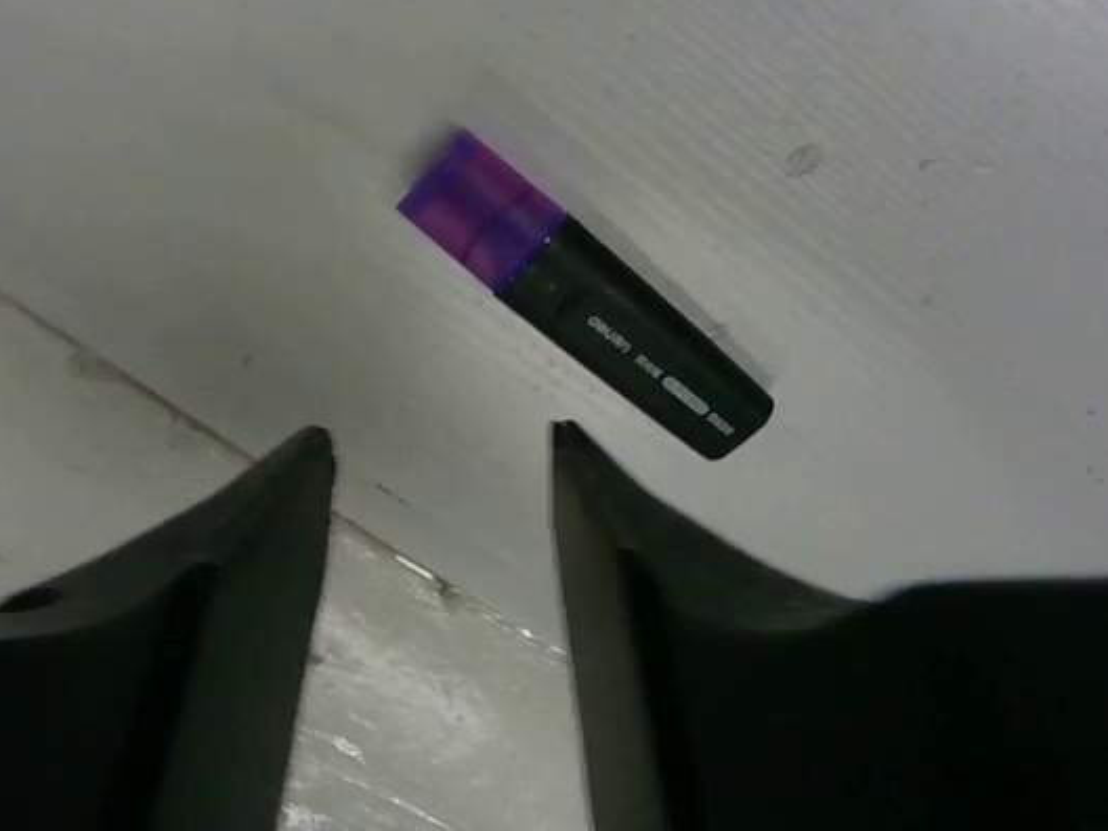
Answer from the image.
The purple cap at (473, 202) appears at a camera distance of 19 cm.
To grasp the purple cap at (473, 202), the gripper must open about 3 cm.
